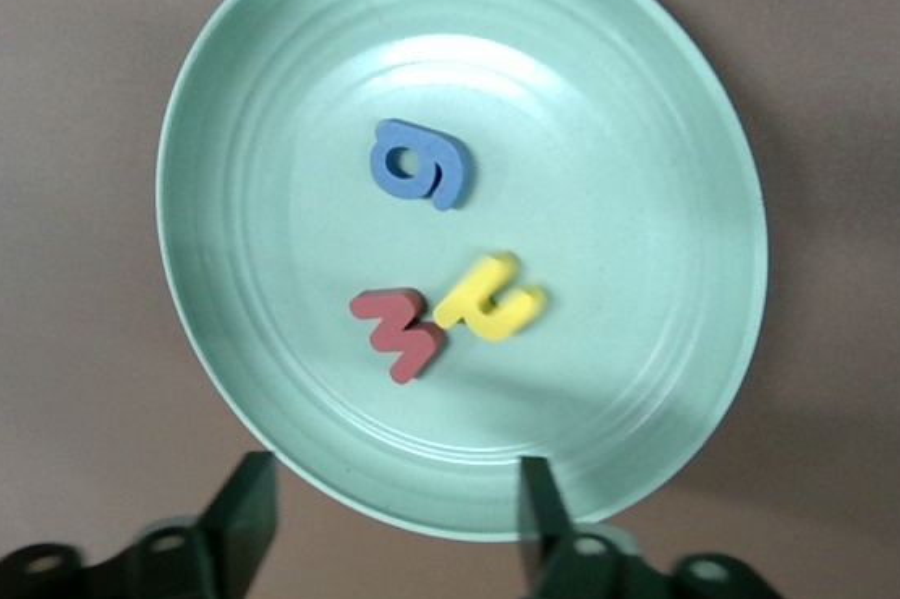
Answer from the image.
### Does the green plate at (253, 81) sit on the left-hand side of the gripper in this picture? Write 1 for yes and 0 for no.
1

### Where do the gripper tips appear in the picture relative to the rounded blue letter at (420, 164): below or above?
Below

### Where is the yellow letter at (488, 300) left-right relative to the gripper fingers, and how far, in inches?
Right 1.1 inches

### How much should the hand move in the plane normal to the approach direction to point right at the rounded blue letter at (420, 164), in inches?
Right 0.2 inches, then up 3.6 inches

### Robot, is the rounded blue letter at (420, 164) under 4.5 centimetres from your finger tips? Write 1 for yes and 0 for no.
0

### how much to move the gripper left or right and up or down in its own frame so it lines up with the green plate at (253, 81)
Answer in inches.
Left 2.1 inches, then up 4.7 inches

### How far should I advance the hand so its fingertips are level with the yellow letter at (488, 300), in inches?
1.9 inches

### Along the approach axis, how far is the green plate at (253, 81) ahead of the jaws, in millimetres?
61 millimetres

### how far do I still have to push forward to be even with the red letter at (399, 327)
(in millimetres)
60 millimetres

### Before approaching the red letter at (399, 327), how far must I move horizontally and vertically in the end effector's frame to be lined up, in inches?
Left 0.1 inches, then up 1.4 inches

